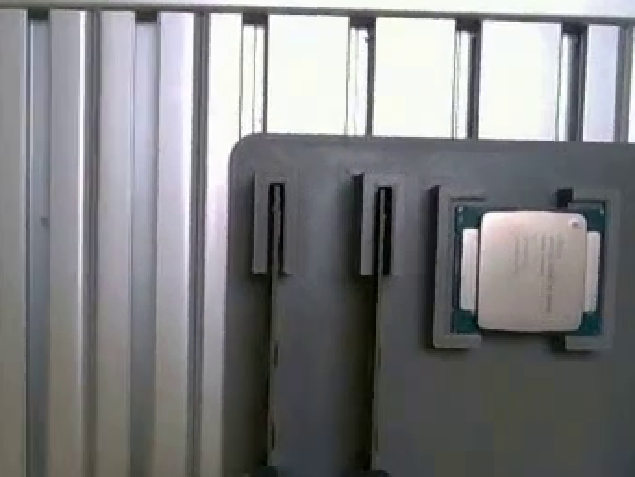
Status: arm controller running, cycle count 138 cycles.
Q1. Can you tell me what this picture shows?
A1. A dark grey plate holds a square computer chip and two thin upright pieces in slots, set against a grooved metallic background.

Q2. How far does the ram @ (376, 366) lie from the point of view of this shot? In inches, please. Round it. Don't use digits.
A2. ten inches

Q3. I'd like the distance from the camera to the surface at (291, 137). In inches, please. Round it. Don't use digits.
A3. ten inches

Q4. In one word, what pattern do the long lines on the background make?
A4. Stripes

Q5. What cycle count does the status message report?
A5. The status message reports 138 cycles.

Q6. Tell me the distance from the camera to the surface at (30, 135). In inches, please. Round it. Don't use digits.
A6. ten inches

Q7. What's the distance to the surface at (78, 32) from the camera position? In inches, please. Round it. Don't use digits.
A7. ten inches

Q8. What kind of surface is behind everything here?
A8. It is a silvery metal-looking surface with long parallel grooves.

